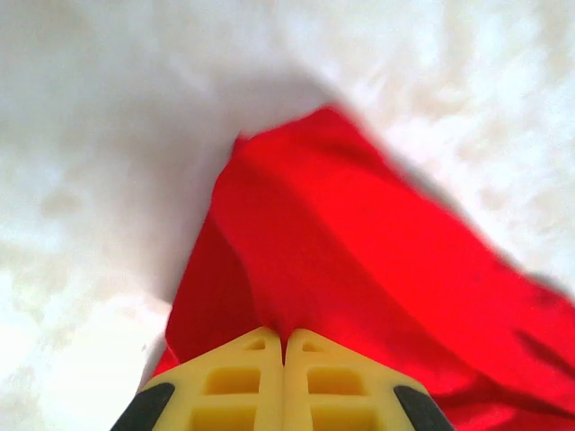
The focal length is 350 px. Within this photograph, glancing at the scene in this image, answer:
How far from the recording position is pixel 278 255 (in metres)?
0.170

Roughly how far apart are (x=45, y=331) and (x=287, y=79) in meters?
0.151

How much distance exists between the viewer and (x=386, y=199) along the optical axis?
195 millimetres

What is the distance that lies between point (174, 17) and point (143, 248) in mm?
98

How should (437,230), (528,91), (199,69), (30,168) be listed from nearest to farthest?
(30,168) < (199,69) < (437,230) < (528,91)

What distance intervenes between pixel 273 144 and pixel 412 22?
110mm

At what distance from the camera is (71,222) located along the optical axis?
5.45 inches

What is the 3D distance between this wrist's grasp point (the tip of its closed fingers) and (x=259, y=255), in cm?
7.3

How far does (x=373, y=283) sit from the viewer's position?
0.661 ft

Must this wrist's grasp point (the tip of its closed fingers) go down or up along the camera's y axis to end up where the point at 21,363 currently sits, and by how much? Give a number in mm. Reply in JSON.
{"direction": "down", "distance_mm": 22}

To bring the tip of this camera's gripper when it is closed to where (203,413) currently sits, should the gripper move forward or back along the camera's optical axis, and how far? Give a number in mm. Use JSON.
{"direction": "back", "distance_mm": 34}

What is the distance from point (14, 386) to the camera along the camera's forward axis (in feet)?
0.448

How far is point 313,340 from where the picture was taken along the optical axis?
8.3cm

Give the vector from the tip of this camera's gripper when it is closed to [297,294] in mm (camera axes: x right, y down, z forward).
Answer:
(7, 4, 81)

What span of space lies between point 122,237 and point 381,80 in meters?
0.152

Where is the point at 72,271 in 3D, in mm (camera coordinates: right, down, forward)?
(-84, 21, 141)

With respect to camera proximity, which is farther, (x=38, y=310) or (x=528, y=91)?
(x=528, y=91)

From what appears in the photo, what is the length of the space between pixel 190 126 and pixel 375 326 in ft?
0.485

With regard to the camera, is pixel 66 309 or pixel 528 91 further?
pixel 528 91

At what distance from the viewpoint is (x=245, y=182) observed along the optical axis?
162 mm

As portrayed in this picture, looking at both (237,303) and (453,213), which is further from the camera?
(453,213)

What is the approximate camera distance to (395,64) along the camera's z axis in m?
0.193

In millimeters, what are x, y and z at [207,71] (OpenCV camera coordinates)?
(-32, -64, 153)

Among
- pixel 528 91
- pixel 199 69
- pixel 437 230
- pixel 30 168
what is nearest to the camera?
pixel 30 168

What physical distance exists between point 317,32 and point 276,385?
0.164 m

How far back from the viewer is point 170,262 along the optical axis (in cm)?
15.6

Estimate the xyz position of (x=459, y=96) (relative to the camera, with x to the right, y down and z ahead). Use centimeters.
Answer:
(10.9, -7.5, 21.5)
